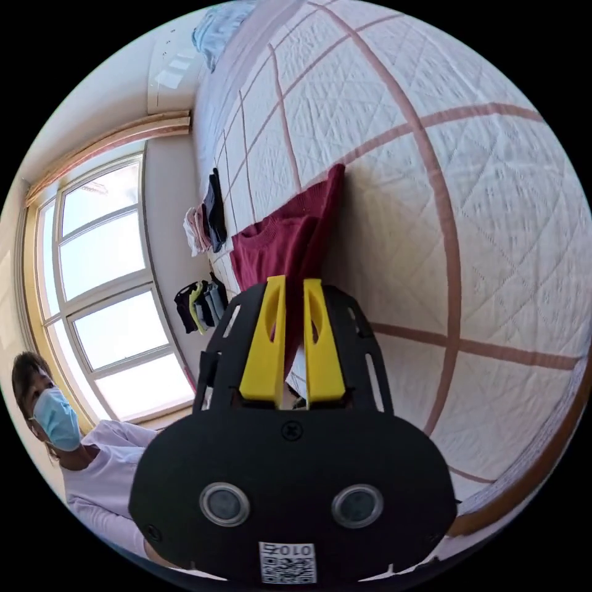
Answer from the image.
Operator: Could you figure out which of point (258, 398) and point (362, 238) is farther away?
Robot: point (362, 238)
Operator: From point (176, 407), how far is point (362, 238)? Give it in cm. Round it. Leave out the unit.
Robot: 219
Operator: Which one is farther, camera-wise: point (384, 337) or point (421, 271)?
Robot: point (384, 337)
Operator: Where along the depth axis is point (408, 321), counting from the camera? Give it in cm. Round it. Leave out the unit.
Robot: 13
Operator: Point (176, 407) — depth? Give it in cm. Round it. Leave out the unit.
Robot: 138
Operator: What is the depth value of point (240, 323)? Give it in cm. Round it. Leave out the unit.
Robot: 9
